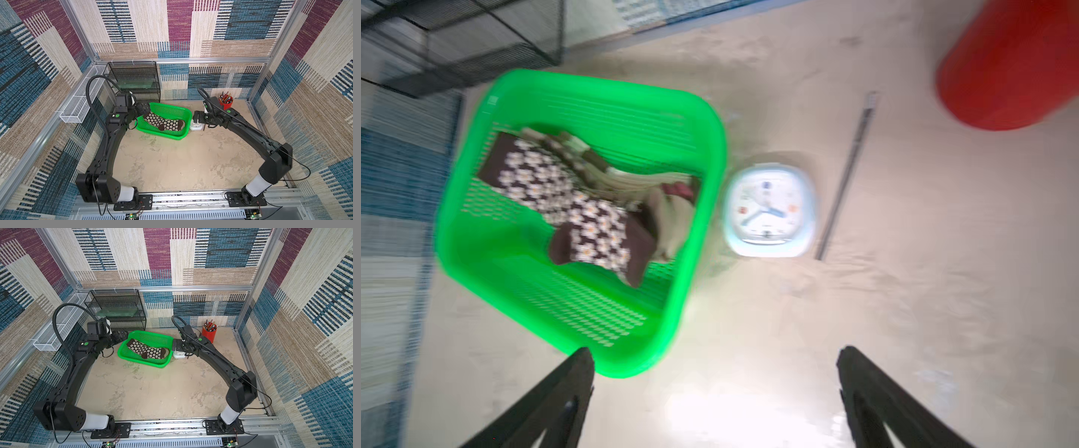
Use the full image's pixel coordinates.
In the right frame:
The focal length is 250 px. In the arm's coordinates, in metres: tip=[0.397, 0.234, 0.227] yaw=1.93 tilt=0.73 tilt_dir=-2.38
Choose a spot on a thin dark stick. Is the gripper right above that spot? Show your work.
Thin dark stick: at (846, 175)
Spot straight below the gripper: (776, 305)
Error right in the picture ≈ 0.083 m
Error up in the picture ≈ 0.136 m
Picture right, in the arm's axes = (cos(yaw), sin(yaw)) = (cos(1.93), sin(1.93)) = (-0.352, 0.936)
Picture up, in the arm's axes = (-sin(yaw), cos(yaw)) = (-0.936, -0.352)
Move = error right × picture right + error up × picture up = 0.083 × (-0.352, 0.936) + 0.136 × (-0.936, -0.352) = (-0.157, 0.030) m
New position = tip + move = (0.397, 0.234) + (-0.157, 0.030) = (0.240, 0.264) m
Distance to move = √((-0.157)² + 0.030²) = 0.160 m
Lined up (within 0.02 m)? 0.160 ≥ 0.02, so no
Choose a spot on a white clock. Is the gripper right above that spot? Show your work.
White clock: at (768, 211)
Spot straight below the gripper: (776, 305)
Error right in the picture ≈ -0.001 m
Error up in the picture ≈ 0.097 m
Picture right, in the arm's axes = (cos(yaw), sin(yaw)) = (cos(1.93), sin(1.93)) = (-0.352, 0.936)
Picture up, in the arm's axes = (-sin(yaw), cos(yaw)) = (-0.936, -0.352)
Move = error right × picture right + error up × picture up = -0.001 × (-0.352, 0.936) + 0.097 × (-0.936, -0.352) = (-0.090, -0.035) m
New position = tip + move = (0.397, 0.234) + (-0.090, -0.035) = (0.307, 0.199) m
Distance to move = √((-0.090)² + (-0.035)²) = 0.097 m
Lined up (within 0.02 m)? 0.097 ≥ 0.02, so no
